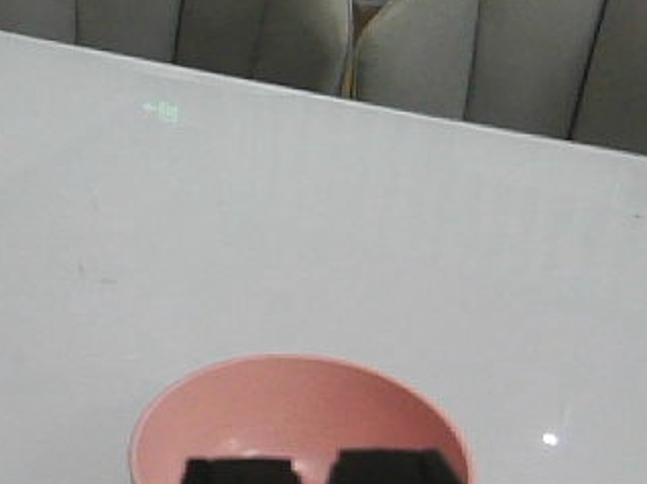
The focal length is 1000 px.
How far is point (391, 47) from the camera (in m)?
1.104
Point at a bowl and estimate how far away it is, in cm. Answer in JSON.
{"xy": [302, 434], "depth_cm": 43.5}
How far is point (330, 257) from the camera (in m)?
0.661
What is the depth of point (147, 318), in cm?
57.6
